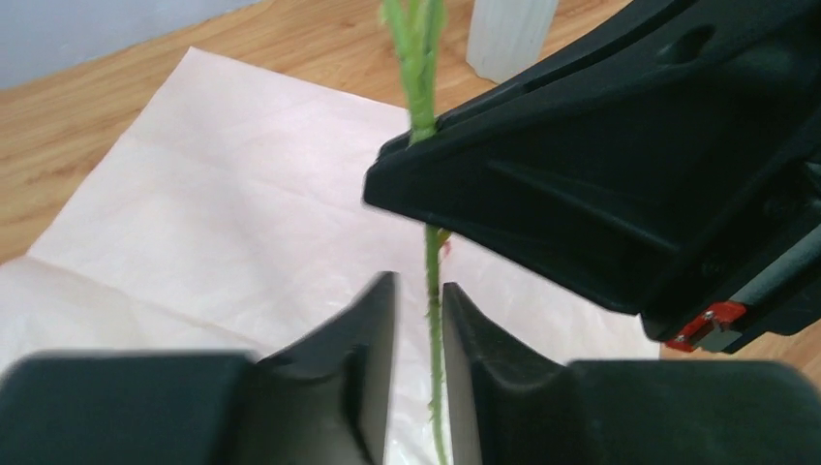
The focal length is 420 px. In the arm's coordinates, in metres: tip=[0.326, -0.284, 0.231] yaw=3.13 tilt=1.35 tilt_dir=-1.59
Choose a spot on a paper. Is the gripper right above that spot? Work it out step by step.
Paper: at (215, 241)
Going straight down, the gripper lands at: (411, 380)
Gap right in the picture ~ -0.182 m
Gap up in the picture ~ 0.116 m
Picture right, in the arm's axes = (cos(yaw), sin(yaw)) = (cos(3.13), sin(3.13)) = (-1.000, 0.012)
Picture up, in the arm's axes = (-sin(yaw), cos(yaw)) = (-0.012, -1.000)
Move = gap right * picture right + gap up * picture up = -0.182 * (-1.000, 0.012) + 0.116 * (-0.012, -1.000) = (0.181, -0.118) m
Goal = tip + move = (0.326, -0.284) + (0.181, -0.118) = (0.507, -0.402) m
Length of the move = sqrt(0.181**2 + (-0.118)**2) = 0.216 m
Lined up (within 0.02 m)? 0.216 >= 0.02, so no
